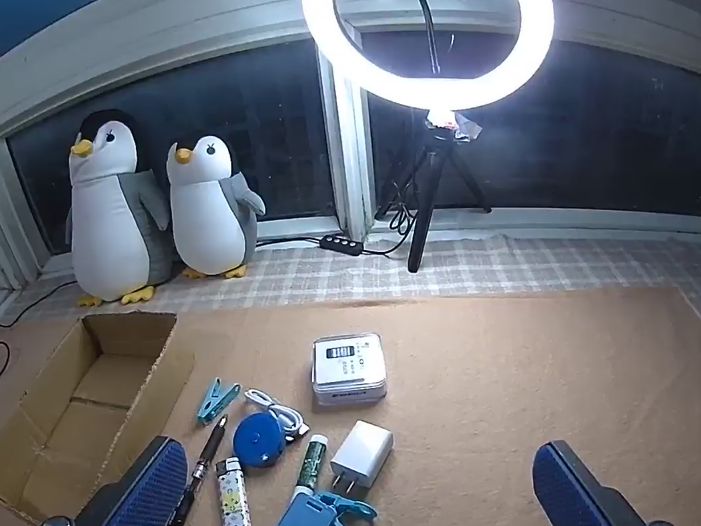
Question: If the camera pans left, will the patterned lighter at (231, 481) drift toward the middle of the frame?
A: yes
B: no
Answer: A

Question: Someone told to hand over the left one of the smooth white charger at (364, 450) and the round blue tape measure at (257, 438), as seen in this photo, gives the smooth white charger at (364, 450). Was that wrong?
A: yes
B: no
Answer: A

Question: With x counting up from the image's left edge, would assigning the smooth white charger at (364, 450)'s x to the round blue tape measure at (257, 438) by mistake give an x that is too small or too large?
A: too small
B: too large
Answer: B

